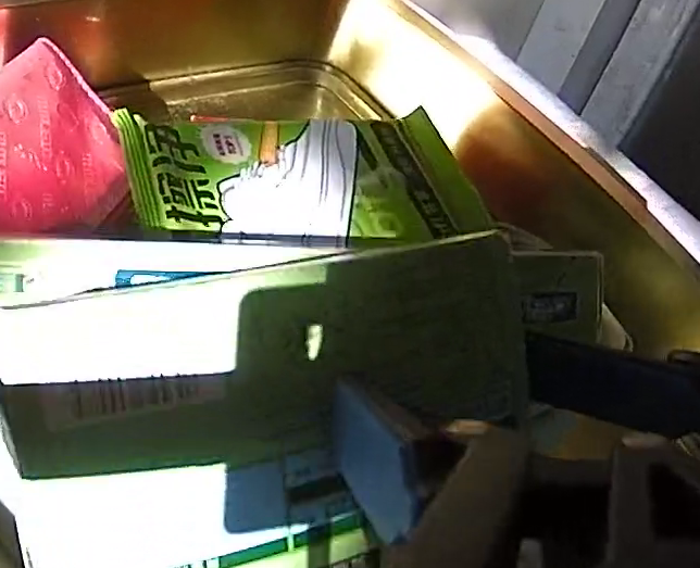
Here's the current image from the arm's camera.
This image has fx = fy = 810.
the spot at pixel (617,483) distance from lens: 0.09 m
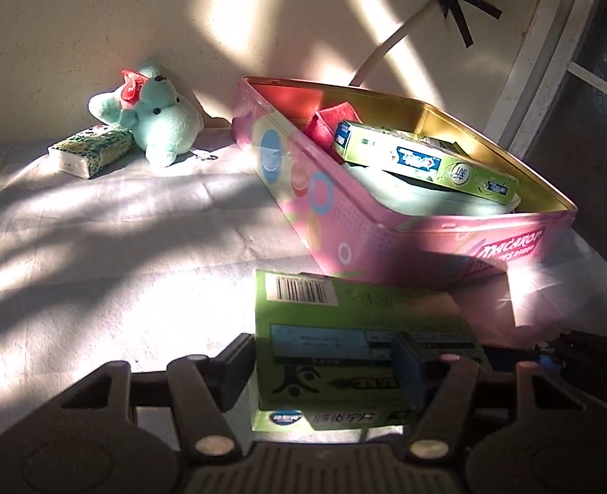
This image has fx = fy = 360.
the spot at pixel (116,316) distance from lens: 0.18 m
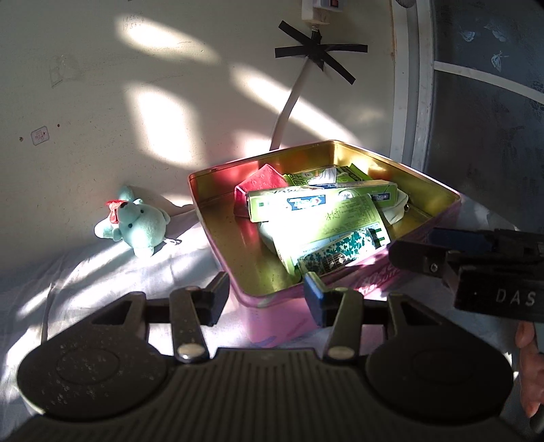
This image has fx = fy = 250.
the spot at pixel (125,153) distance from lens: 0.35 m
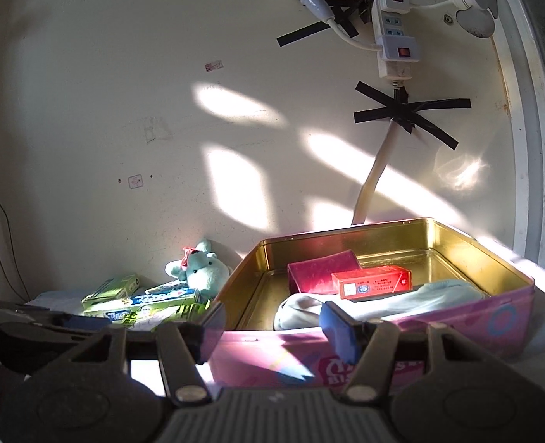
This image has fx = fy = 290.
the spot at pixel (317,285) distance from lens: 0.35 m
